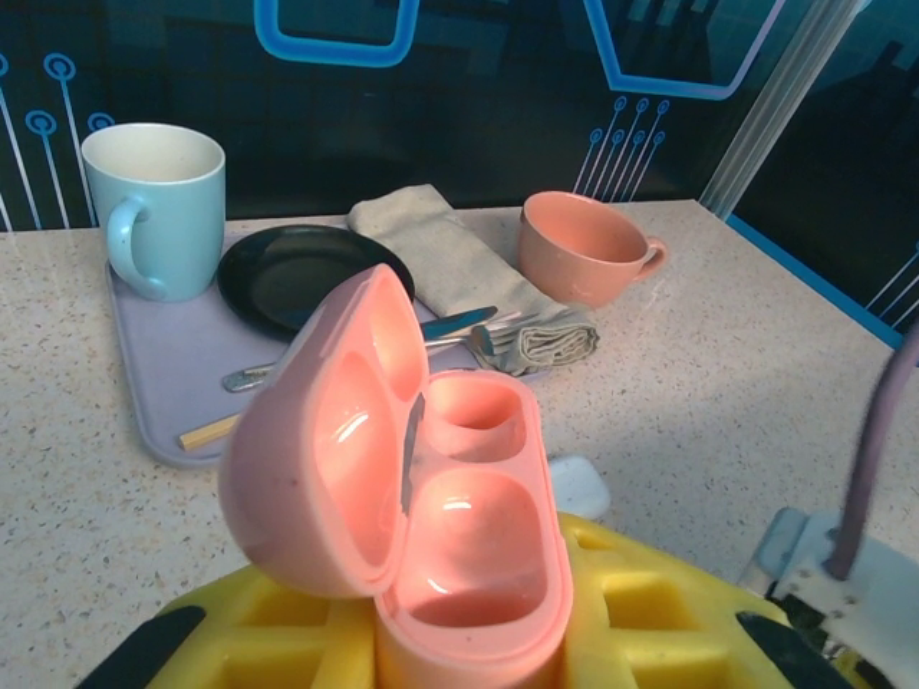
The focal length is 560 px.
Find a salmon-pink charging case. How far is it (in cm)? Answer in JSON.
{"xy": [384, 480], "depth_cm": 7.0}
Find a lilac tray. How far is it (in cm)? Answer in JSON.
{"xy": [180, 348], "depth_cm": 37.8}
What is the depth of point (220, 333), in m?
0.397
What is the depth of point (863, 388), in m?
0.551
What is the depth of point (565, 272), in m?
0.467
